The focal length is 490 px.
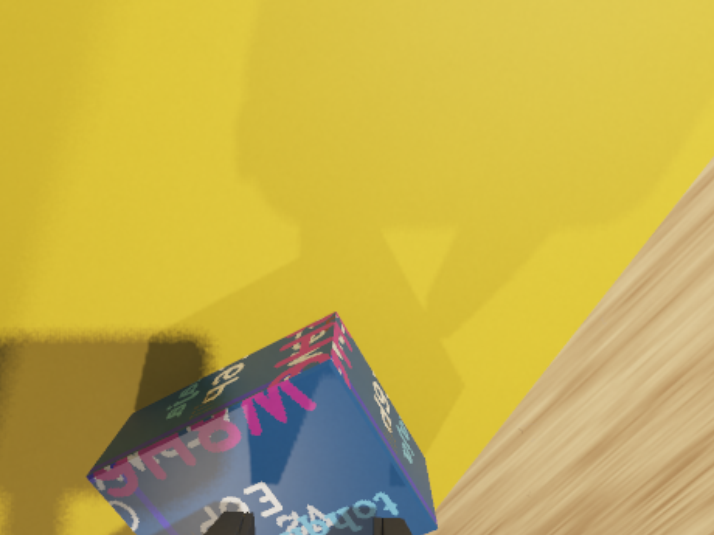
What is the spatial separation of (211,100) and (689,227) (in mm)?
119

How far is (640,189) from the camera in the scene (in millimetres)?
120

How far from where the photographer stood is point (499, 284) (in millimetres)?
127

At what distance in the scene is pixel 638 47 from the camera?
110 millimetres

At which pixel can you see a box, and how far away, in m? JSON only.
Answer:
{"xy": [272, 458], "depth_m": 0.112}

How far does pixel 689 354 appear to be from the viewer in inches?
5.30

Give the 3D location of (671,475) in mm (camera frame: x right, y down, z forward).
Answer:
(93, 62, 147)

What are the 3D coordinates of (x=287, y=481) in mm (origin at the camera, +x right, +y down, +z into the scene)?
(-16, 50, 114)

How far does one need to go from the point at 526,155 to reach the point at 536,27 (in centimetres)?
2.7

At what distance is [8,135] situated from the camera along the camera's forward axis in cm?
11.6

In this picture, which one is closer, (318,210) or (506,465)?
(318,210)

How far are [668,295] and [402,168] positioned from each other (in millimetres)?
77

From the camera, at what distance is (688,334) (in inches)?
5.23

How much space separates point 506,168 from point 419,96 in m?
0.027

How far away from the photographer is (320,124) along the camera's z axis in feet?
0.378

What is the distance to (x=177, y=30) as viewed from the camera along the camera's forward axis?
0.358 feet
